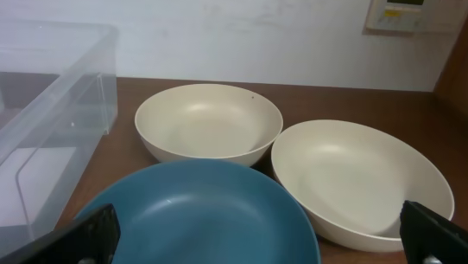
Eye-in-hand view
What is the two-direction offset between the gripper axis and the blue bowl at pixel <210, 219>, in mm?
left by 45 millimeters / down by 144 millimeters
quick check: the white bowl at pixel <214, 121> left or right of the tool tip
left
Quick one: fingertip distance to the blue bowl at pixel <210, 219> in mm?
209 millimeters
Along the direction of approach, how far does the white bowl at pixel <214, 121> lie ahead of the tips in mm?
345 millimeters
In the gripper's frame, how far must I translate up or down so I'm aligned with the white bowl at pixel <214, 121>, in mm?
down by 130 millimeters
